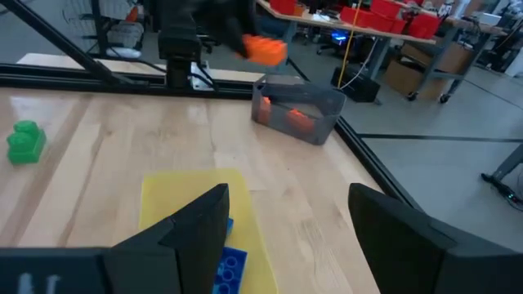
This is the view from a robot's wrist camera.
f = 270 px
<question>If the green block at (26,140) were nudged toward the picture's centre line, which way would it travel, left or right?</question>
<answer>Right.</answer>
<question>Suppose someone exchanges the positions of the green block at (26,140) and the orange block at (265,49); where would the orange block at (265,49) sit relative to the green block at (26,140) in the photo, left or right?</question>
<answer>Left.</answer>
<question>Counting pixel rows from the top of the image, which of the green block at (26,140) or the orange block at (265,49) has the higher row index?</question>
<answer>The green block.</answer>
